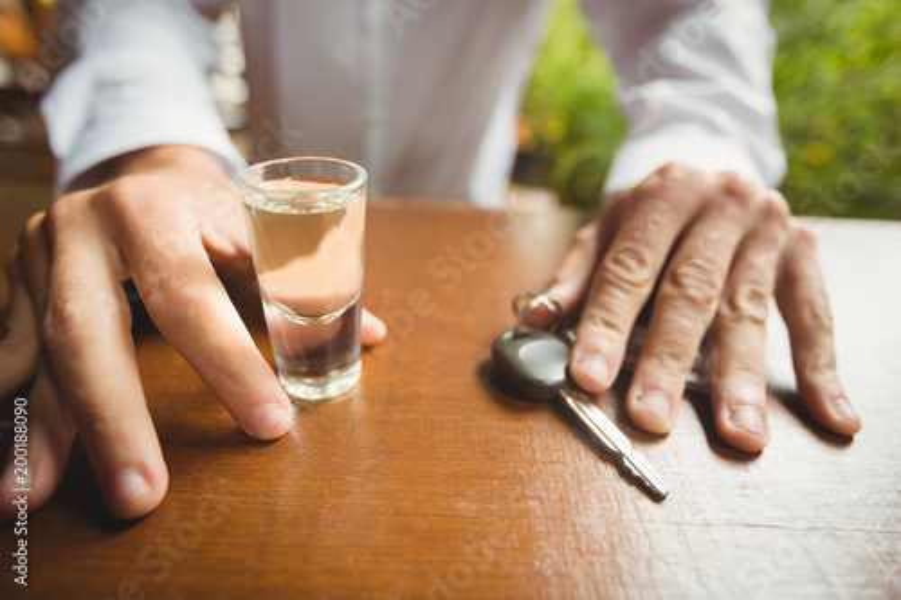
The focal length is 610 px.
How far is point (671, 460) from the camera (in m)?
0.170
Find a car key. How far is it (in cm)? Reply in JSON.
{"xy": [552, 382], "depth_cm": 18.6}
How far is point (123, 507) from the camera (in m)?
0.146
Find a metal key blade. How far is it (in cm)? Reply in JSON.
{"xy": [615, 440], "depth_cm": 17.3}
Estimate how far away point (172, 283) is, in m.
0.177
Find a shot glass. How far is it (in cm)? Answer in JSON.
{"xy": [309, 267], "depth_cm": 17.2}
